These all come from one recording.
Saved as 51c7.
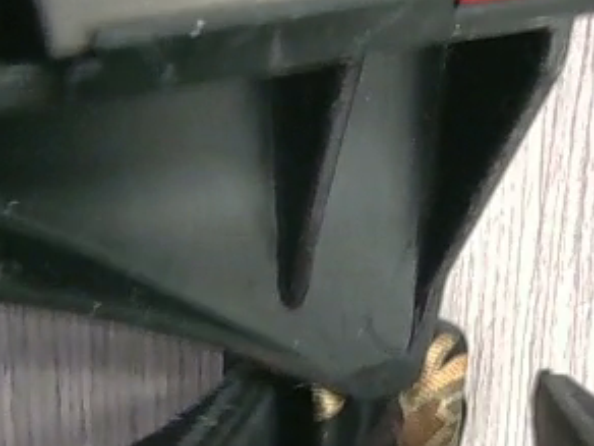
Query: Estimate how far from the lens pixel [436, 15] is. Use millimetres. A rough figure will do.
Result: 64
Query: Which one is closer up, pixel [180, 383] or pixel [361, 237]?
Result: pixel [361, 237]
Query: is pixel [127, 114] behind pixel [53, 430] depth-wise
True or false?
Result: False.
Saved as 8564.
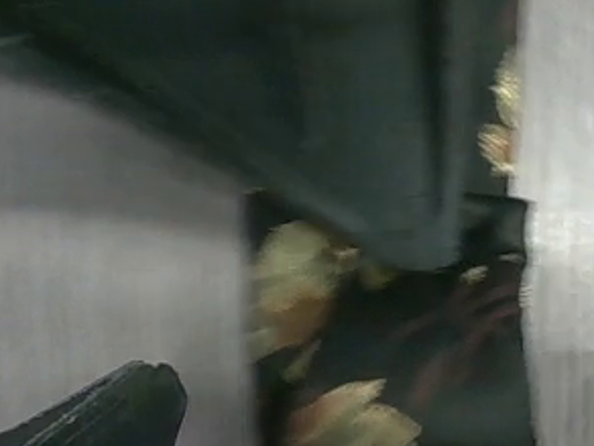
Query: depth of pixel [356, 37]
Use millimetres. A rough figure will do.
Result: 105
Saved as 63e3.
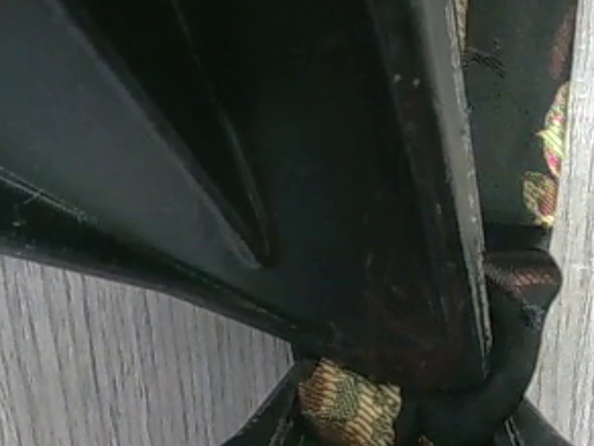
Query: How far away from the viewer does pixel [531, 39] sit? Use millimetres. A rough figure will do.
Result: 119
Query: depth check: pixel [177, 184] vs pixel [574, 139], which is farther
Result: pixel [574, 139]
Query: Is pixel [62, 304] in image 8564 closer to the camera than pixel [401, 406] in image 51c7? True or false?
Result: False.
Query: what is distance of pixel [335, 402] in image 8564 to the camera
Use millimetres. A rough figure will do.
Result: 147
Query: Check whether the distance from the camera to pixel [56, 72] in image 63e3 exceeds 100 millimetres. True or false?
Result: False.
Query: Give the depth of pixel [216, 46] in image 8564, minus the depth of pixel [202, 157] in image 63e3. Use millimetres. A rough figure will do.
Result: 41
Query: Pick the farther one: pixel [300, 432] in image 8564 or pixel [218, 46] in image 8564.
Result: pixel [300, 432] in image 8564
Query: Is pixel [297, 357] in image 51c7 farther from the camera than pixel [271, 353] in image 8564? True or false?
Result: False.
